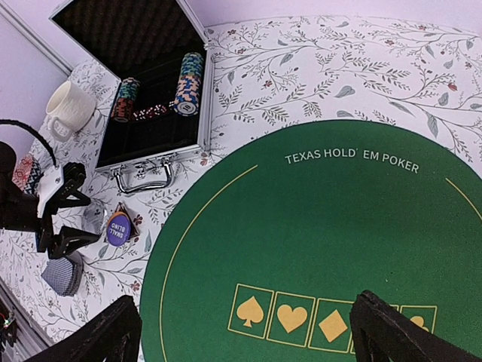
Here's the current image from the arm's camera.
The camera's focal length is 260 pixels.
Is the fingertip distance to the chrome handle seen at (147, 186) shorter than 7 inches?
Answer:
no
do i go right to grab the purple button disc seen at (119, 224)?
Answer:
no
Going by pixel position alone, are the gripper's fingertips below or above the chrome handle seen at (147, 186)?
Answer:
below
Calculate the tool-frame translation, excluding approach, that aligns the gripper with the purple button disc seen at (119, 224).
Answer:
left 17.8 centimeters, down 11.6 centimeters
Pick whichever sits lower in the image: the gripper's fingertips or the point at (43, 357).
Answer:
the point at (43, 357)
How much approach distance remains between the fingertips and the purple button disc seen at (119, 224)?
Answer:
21.8 centimeters
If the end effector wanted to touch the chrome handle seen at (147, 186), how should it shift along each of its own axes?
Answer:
left 13.7 centimeters, down 7.4 centimeters, forward 25.7 centimeters
